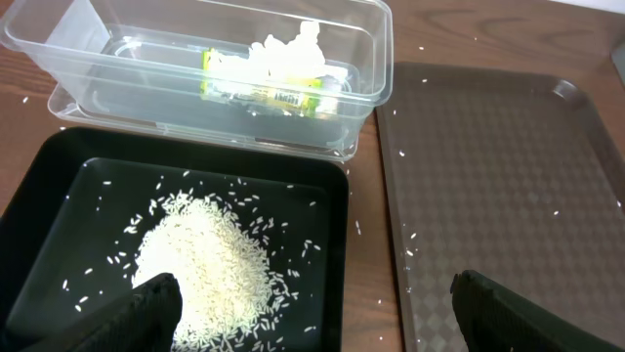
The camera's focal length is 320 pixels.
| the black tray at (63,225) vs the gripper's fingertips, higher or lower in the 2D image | higher |
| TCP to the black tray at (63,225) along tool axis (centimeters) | 16.5 |
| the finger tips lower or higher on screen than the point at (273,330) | higher |
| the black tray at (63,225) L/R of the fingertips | left |
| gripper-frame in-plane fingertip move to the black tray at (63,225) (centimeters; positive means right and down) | (-22.7, 9.3) |
